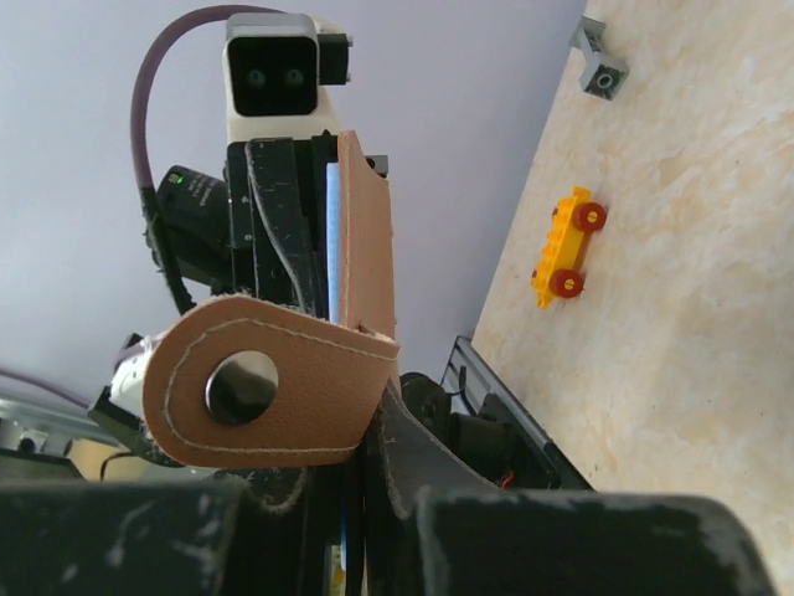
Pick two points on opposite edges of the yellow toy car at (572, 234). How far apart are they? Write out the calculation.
Actual size ≈ 11.5 cm
Opposite edges: (548, 305), (588, 189)
Size in pixels = sqrt((588 - 548)^2 + (305 - 189)^2) = 123 px
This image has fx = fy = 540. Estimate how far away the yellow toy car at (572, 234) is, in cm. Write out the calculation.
Depth = focal length * actual size / size in pixels = 540 * 11.5 / 123 = 50.5 cm
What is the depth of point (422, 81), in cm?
74.4
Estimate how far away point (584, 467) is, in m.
0.413
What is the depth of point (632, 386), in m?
0.384
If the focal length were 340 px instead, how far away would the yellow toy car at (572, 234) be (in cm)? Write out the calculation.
Depth = focal length * actual size / size in pixels = 340 * 11.5 / 123 = 31.8 cm
